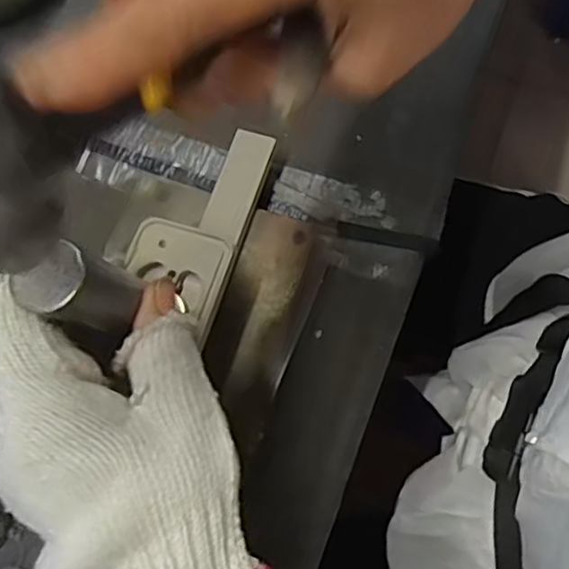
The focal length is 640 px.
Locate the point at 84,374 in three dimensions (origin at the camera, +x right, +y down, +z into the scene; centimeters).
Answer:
(-7.0, 3.1, 24.7)

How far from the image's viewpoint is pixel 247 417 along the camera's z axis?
34.9cm

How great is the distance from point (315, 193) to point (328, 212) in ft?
0.045

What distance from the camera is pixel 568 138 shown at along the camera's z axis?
1152mm

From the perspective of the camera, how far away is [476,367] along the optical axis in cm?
38.4

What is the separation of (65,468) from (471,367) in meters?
0.242

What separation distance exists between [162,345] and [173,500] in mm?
56

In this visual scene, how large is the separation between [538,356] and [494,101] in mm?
890

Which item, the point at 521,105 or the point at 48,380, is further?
the point at 521,105

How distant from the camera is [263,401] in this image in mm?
353

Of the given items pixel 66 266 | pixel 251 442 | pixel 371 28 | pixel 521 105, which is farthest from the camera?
pixel 521 105

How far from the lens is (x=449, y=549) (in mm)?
385

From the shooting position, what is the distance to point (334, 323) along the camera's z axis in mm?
361

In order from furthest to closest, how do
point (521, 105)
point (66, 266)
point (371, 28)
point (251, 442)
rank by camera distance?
point (521, 105) → point (251, 442) → point (66, 266) → point (371, 28)

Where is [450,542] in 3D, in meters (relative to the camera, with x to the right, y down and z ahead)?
(0.098, 0.148, 0.384)

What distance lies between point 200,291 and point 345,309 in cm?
8.6

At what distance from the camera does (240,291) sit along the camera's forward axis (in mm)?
359

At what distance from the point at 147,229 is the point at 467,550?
0.253 m

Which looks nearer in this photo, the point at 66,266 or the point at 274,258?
the point at 66,266

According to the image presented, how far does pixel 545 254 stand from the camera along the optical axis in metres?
0.428

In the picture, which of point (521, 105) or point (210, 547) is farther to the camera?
point (521, 105)

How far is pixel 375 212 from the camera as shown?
370 millimetres

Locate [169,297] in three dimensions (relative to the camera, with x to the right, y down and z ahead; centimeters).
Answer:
(-4.6, 0.4, 27.2)
